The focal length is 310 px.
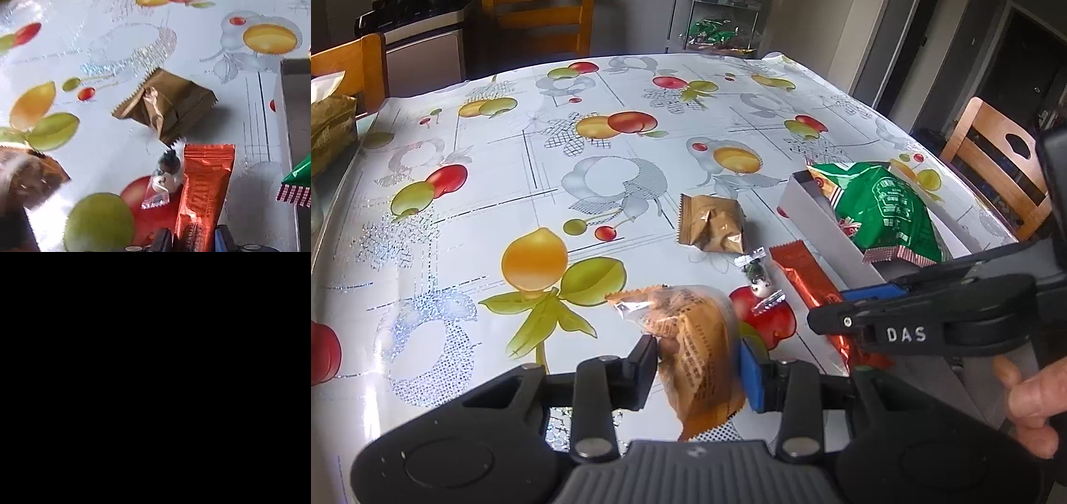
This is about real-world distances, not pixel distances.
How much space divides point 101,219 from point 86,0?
32.8 centimetres

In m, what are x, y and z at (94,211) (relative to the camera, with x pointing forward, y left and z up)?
(0.210, 0.044, -0.059)

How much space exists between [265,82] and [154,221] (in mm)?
148

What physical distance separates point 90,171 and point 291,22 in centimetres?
25.0

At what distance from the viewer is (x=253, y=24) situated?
305 millimetres

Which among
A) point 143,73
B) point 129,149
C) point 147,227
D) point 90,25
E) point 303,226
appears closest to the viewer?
point 303,226

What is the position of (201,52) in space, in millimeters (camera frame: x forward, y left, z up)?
(291, -42, 71)

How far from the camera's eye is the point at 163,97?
0.713ft

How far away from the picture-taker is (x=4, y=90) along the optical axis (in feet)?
1.07

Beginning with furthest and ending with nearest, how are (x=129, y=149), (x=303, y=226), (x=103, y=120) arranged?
(x=103, y=120) > (x=129, y=149) > (x=303, y=226)

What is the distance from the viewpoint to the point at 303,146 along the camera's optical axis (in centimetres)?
19.8

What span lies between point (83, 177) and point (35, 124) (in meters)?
0.09

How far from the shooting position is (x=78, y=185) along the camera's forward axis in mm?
226

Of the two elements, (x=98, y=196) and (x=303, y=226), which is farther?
(x=98, y=196)

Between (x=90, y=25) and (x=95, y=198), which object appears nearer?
(x=95, y=198)

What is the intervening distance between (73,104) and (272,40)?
7.86 inches

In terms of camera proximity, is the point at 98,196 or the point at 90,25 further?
the point at 90,25

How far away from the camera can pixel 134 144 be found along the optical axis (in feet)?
0.78

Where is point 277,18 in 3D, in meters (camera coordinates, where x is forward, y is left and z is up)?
(0.305, -0.128, 0.120)

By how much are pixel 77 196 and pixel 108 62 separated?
0.14 meters

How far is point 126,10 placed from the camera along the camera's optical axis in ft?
1.22

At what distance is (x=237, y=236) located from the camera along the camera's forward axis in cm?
17.7

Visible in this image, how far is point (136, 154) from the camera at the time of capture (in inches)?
9.14
